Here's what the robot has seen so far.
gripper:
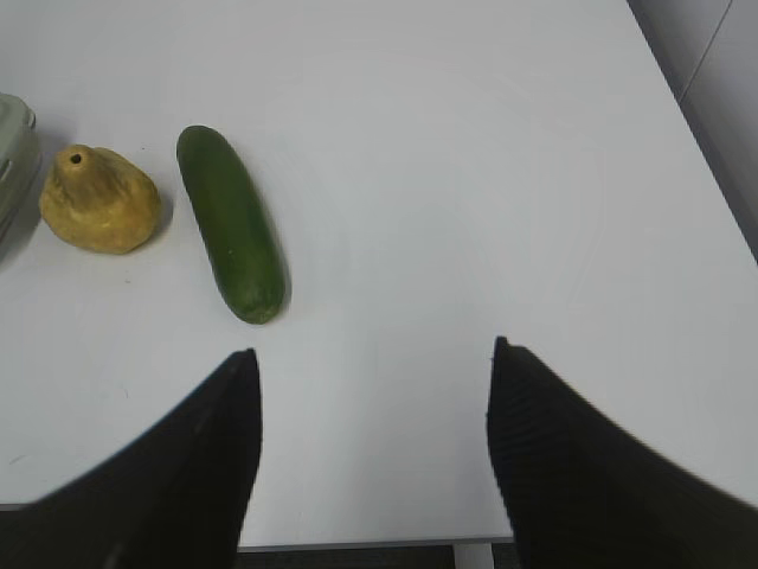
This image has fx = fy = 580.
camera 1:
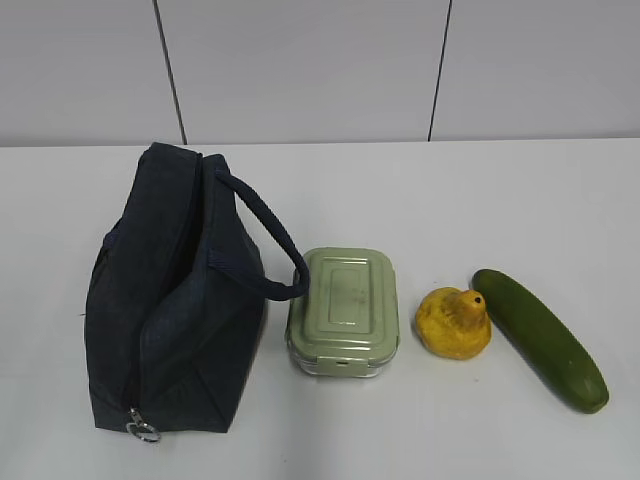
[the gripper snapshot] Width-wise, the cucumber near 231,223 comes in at 45 millimeters.
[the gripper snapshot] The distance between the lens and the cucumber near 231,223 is 368 millimeters.
